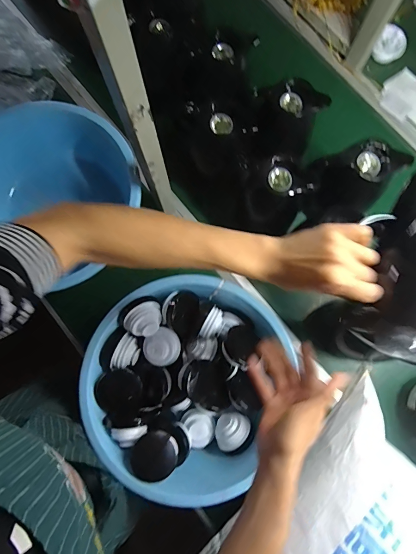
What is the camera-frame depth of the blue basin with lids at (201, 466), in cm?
61.2
